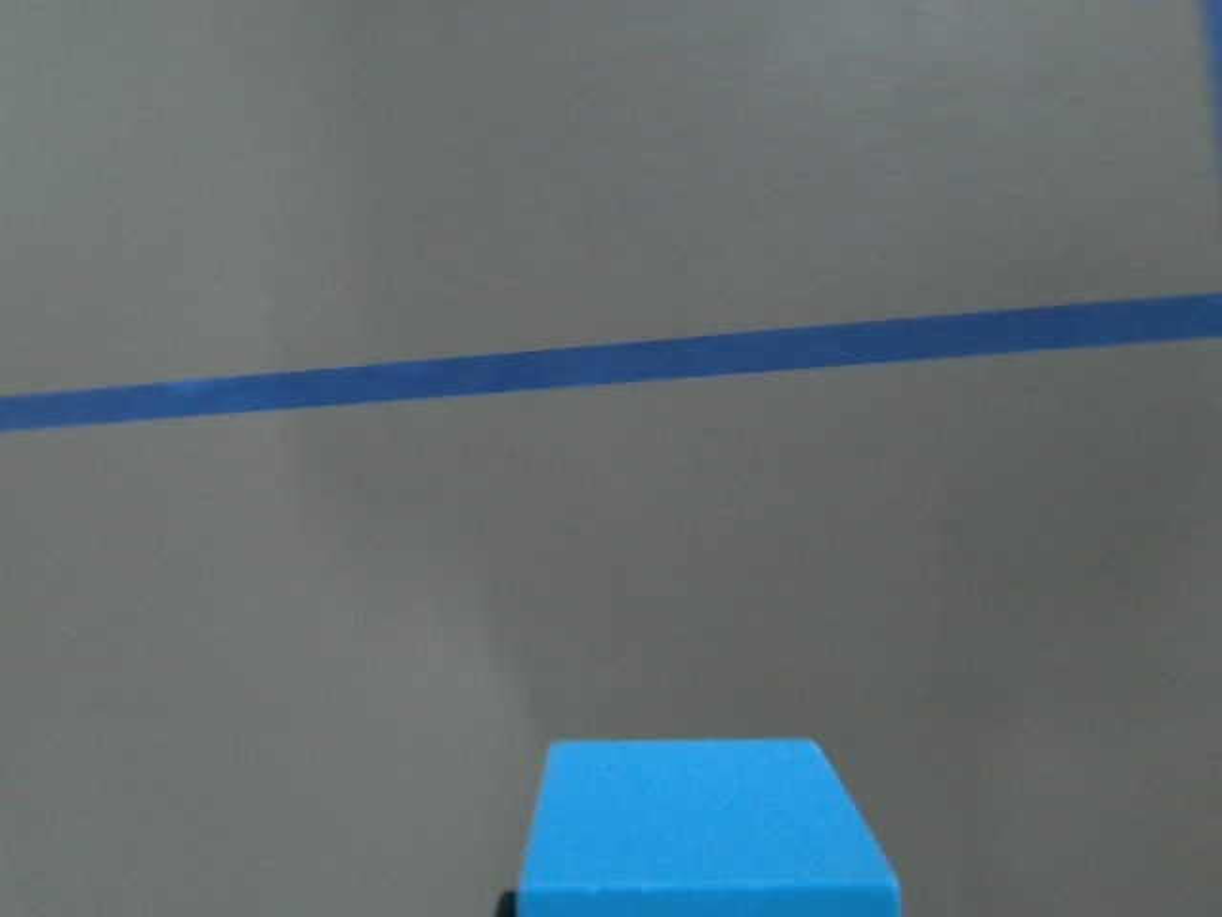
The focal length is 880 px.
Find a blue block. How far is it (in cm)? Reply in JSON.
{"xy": [652, 830], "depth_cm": 11.9}
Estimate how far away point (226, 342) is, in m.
0.245
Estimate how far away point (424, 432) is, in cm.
23.6
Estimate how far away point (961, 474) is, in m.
0.210
